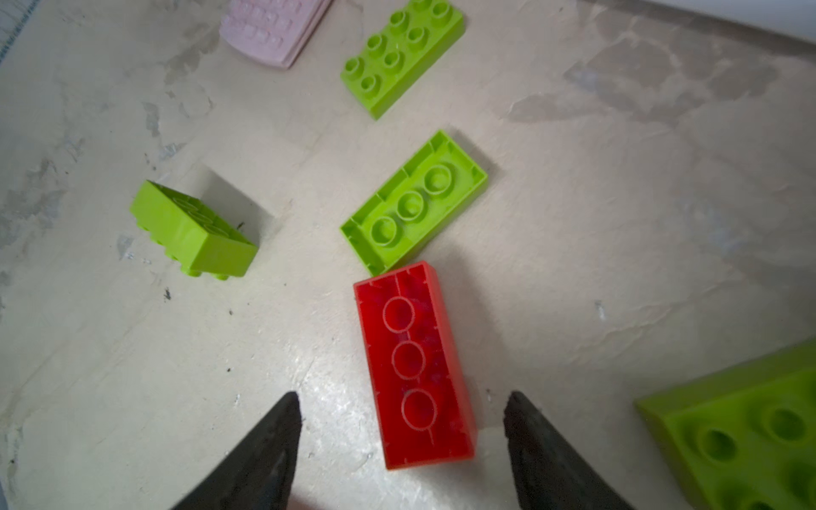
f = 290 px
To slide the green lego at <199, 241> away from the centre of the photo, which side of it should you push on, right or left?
right
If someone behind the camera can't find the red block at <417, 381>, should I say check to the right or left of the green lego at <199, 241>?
right
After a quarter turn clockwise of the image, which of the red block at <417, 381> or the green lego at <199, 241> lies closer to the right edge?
the green lego
